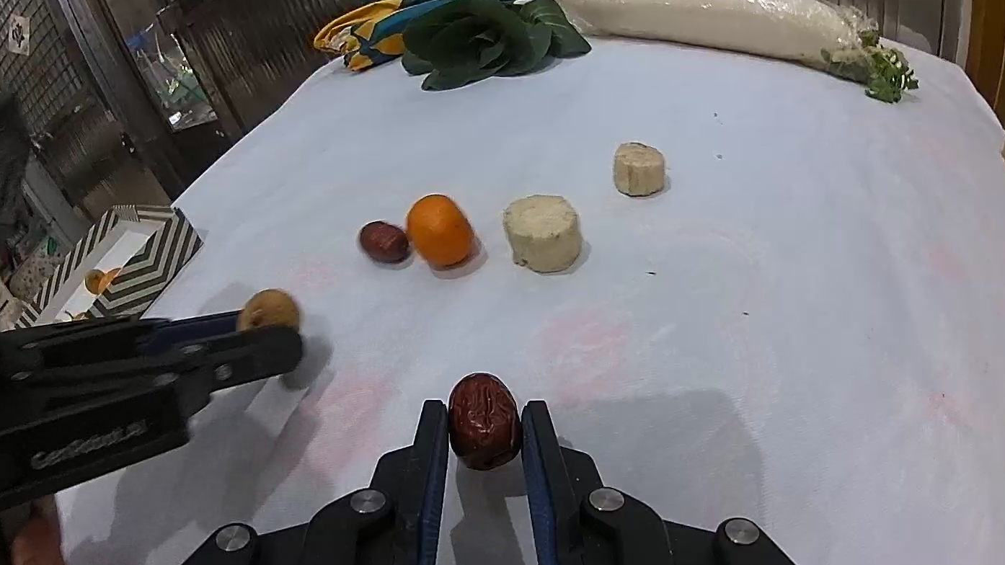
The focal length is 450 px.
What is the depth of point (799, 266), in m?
0.149
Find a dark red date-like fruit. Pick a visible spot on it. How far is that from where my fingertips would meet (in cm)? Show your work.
Where the fingertips would meet: pixel (478, 426), depth ≈ 12.9 cm
Dark red date-like fruit: pixel (481, 408), depth ≈ 11.7 cm
Forward = object depth - fingertip depth = 11.7 - 12.9 = -1.2 cm
Right of the fingertips ≈ 0.1 cm
Down from the fingertips ≈ -0.9 cm
Distance = √(forward² + right² + down²) = √((-1.2)² + 0.1² + (-0.9)²) = 1.5 cm
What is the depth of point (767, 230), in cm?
16.6
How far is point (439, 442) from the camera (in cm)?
10.3
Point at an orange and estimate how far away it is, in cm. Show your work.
Location: (437, 225)
Opposite edges: (418, 200), (460, 262)
Apparent size = √((460 - 418)² + (262 - 200)²) = 75 px
Real size ≈ 3.3 cm
Distance from the camera = focal length × real size / apparent size = 450 × 3.3 / 75 = 19.8 cm
